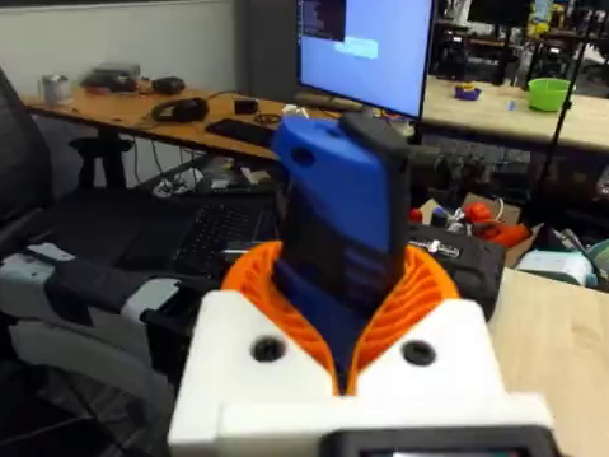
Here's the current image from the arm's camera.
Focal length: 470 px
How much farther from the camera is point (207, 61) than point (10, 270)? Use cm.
286 cm.
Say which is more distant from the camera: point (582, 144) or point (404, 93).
Point (582, 144).
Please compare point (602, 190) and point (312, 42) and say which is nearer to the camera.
Point (312, 42).
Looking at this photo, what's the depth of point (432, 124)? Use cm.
230 cm.
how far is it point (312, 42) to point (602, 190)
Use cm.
196 cm.
